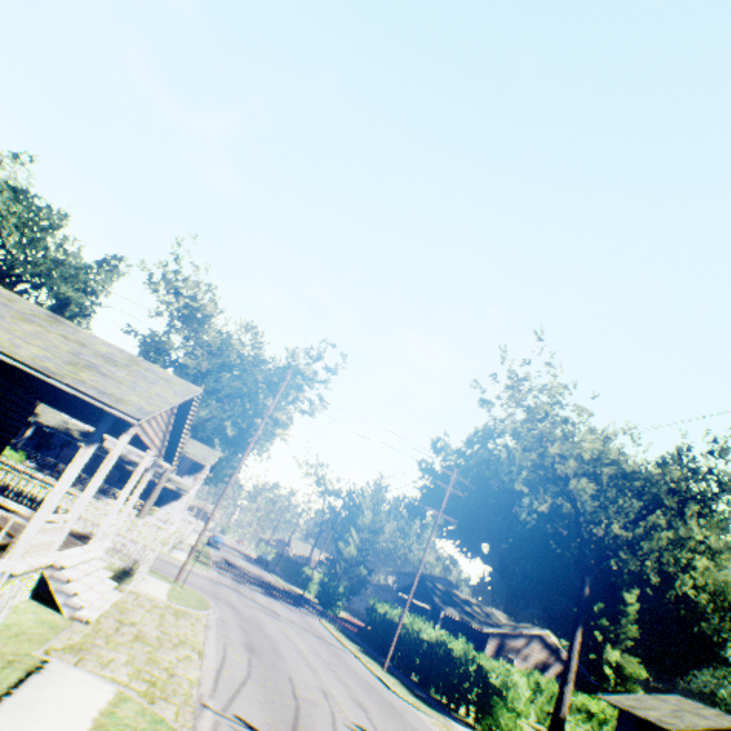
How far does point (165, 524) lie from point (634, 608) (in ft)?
191

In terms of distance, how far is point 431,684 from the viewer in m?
26.7

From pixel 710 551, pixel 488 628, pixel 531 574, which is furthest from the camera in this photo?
pixel 531 574

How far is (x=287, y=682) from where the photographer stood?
15.3 metres

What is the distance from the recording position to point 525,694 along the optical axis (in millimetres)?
21249

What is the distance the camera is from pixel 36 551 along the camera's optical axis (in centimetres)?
1085

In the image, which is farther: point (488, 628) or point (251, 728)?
point (488, 628)

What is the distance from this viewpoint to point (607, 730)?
37702mm

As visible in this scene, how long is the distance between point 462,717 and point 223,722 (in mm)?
18607

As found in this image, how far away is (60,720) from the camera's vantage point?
7152 millimetres

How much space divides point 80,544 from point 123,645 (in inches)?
223

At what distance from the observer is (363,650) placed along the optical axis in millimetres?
31207

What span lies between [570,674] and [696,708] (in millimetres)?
7593

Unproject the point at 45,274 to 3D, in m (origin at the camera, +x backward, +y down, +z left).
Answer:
(-80.09, -14.22, 50.94)

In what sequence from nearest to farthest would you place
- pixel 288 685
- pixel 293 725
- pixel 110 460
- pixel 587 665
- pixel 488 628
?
pixel 293 725, pixel 110 460, pixel 288 685, pixel 488 628, pixel 587 665

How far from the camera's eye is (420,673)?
27692mm

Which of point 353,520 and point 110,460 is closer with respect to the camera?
point 110,460

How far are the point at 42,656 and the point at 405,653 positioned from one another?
26.4 m

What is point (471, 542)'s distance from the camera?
7217 centimetres

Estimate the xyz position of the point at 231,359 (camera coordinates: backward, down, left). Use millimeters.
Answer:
(-44576, -399, 11934)

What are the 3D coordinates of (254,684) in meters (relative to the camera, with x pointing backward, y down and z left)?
(-13.55, 8.75, 3.00)

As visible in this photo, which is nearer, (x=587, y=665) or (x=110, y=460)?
(x=110, y=460)

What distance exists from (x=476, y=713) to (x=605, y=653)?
152 ft
